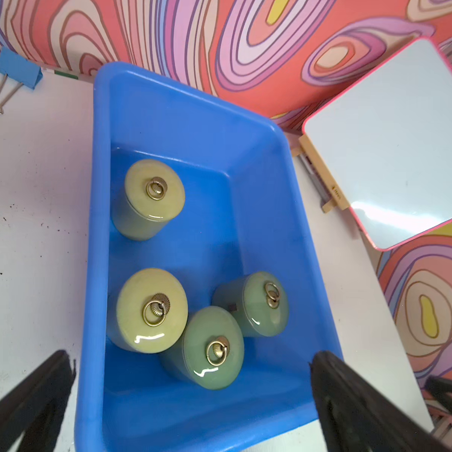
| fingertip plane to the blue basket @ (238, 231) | 35.1 cm |
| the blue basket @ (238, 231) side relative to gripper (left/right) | right |
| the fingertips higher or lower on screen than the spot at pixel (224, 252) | lower |
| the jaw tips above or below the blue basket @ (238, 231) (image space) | below |
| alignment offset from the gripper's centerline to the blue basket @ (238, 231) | 9.0 cm right; 13.9 cm down |
